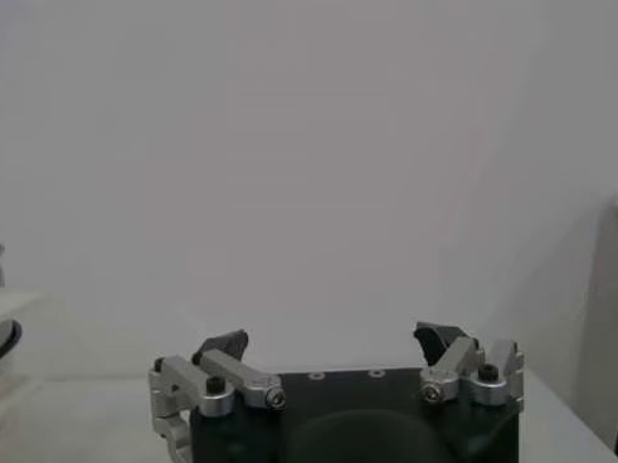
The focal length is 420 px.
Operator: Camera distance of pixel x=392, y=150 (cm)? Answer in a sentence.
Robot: I'd say 55.4 centimeters.
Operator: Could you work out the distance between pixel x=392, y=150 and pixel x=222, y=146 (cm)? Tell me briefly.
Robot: Best guess: 22.4 centimeters.
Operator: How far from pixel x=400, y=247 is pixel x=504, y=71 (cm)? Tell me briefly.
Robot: roughly 26.5 centimeters
